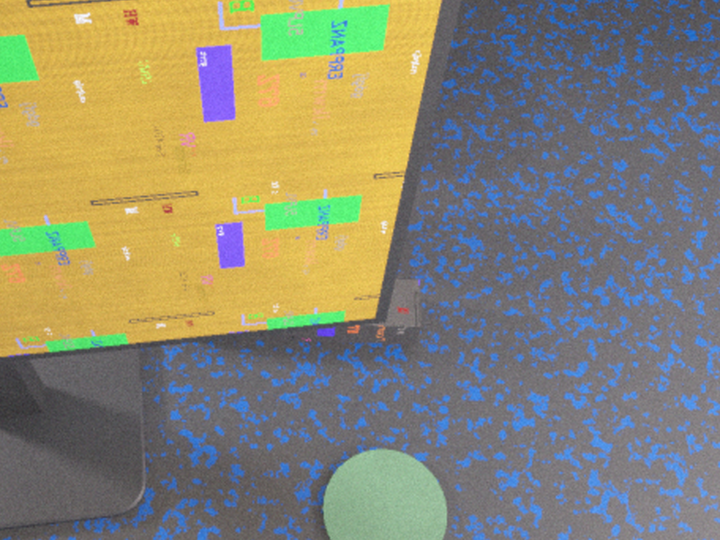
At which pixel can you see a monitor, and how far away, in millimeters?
(2, 188), 483 millimeters

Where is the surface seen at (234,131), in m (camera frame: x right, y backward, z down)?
(-0.062, -0.471, -0.068)

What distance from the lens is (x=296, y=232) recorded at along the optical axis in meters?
0.57

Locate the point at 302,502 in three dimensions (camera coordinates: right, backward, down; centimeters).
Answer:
(-4.7, -79.2, 18.8)

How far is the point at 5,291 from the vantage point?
1.902 feet

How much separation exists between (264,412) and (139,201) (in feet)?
1.15

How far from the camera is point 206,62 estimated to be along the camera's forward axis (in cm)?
42.2

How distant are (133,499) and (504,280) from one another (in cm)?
38.1

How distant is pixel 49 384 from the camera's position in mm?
809

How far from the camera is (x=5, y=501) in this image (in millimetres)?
762

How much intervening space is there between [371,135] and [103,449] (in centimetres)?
42.5

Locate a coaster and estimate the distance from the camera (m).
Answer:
(384, 512), 0.790 m

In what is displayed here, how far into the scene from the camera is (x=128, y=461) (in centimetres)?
78.5

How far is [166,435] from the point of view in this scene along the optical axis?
0.81m

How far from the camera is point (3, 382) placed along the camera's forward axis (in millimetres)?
729
